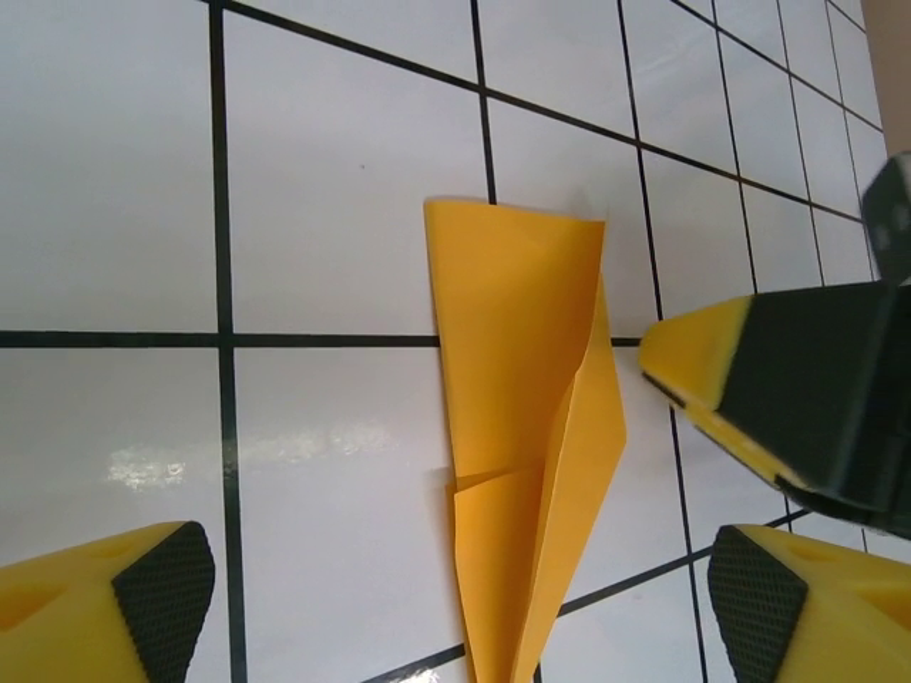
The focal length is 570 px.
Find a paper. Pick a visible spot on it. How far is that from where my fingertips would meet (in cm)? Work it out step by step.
Where the fingertips would meet: pixel (461, 549), depth ~ 9.4 cm
Paper: pixel (530, 373), depth ~ 21.4 cm
Ahead = object depth - fingertip depth = 21.4 - 9.4 = 12.0 cm
Right of the fingertips ~ 2.8 cm
Down from the fingertips ~ -2.3 cm
Distance = sqrt(ahead**2 + right**2 + down**2) = sqrt(12.0**2 + 2.8**2 + (-2.3)**2) = 12.5 cm
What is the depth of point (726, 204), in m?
0.324
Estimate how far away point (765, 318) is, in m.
0.160
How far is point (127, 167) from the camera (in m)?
0.142
